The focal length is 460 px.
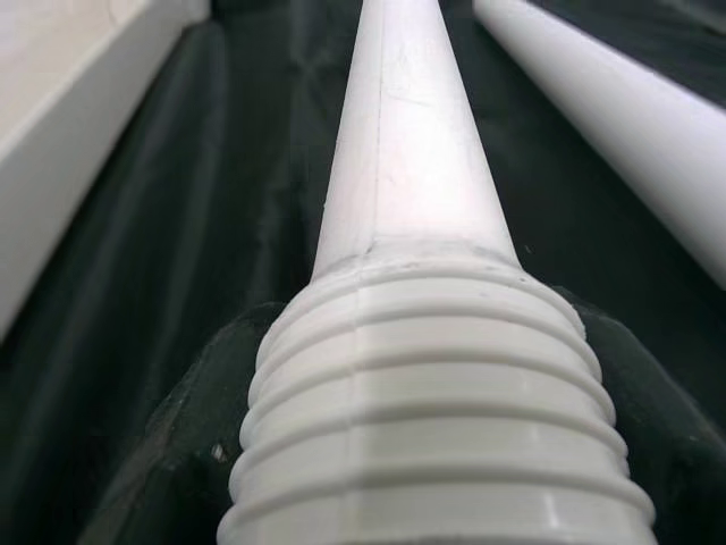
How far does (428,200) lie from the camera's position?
79 millimetres

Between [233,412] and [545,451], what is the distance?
0.04m

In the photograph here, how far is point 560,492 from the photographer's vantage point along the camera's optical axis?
5.0 centimetres

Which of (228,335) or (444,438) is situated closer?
(444,438)

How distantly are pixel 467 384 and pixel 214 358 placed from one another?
0.04 metres

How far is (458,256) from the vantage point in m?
0.07

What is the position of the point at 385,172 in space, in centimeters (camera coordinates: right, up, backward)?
(0.4, 1.8, -8.6)

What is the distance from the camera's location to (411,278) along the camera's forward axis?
6.1cm

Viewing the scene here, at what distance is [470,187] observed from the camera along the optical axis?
86 millimetres

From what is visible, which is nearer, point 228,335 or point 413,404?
point 413,404

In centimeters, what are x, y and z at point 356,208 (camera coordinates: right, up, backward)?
(-0.1, 1.0, -8.2)

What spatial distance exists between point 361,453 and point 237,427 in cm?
2.0

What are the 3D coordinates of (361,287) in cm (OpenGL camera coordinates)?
(0.0, -0.3, -6.2)

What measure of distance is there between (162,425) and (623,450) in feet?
0.20

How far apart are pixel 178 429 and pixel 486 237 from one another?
5.4 cm

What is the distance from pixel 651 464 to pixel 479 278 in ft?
0.11

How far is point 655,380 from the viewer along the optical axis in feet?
0.21

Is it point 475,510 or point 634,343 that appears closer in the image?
point 475,510

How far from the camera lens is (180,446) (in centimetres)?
5.9

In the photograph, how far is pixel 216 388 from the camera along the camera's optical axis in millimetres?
65

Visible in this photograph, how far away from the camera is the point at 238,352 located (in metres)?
0.07
